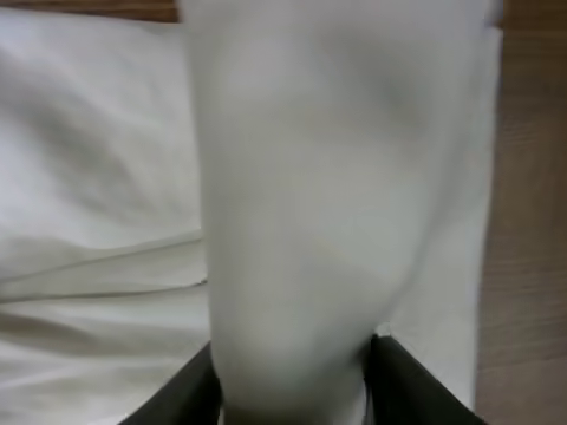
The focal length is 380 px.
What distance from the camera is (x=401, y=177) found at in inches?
5.92

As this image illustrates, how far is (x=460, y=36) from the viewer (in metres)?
0.141

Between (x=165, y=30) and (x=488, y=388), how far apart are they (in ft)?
0.723

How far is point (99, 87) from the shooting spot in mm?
140

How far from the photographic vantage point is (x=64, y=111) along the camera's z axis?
0.141 m

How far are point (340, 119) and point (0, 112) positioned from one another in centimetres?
12.0

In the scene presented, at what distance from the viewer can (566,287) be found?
181 mm

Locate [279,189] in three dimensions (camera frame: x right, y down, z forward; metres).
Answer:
(-0.001, -0.009, 0.146)

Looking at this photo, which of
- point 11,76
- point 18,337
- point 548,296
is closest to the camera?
point 11,76

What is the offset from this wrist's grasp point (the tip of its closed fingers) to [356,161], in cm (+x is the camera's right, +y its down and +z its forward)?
(2.2, -5.4, 5.2)

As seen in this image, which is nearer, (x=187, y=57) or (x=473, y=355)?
(x=187, y=57)

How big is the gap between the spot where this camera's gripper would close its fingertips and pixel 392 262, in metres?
0.075

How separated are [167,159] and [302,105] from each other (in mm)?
55

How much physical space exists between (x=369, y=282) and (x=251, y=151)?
7.1cm

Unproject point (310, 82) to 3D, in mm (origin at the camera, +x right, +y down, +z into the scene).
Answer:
(10, -47, 139)

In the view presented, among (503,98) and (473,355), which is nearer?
(503,98)

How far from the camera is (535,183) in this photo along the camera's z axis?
166 millimetres

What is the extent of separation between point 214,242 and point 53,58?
0.085m

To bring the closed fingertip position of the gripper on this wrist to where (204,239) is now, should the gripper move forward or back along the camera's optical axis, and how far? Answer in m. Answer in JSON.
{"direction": "forward", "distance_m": 0.058}

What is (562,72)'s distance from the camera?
0.511 feet

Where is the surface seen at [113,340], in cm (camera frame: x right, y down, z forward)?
(-6.9, 5.3, 16.2)

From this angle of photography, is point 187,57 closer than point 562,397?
Yes

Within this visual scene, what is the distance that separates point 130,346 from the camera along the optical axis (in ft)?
0.537

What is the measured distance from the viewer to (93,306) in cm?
15.8

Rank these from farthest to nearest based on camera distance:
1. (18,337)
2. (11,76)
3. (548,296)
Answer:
(548,296) > (18,337) > (11,76)

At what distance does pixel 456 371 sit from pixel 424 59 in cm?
14.7

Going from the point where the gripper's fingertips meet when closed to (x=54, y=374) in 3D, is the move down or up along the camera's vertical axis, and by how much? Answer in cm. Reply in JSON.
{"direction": "down", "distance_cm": 3.2}
